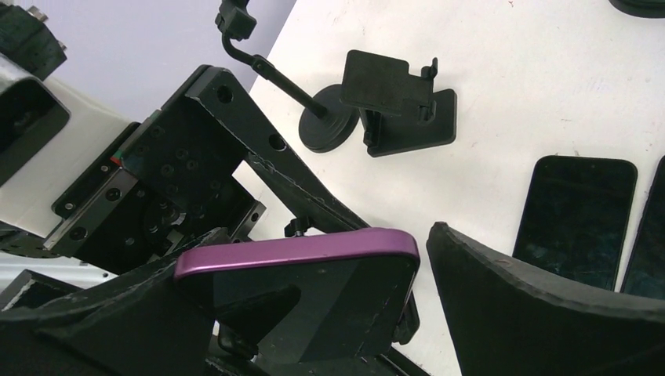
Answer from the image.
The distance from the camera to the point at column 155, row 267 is 3.8 inches.
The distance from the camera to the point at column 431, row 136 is 15.5 inches.
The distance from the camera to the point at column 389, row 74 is 14.0 inches.
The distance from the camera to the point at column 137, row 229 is 6.4 inches.
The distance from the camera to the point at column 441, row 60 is 17.0 inches.
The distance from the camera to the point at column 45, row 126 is 4.9 inches.
